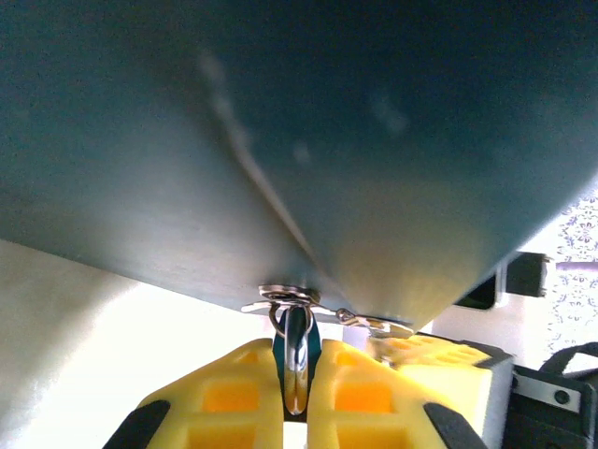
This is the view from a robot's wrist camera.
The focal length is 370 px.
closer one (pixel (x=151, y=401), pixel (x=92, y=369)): Pixel (x=151, y=401)
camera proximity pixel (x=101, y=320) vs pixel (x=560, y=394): Pixel (x=101, y=320)
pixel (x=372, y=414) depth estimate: 0.060 m
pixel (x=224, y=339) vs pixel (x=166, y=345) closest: Pixel (x=166, y=345)
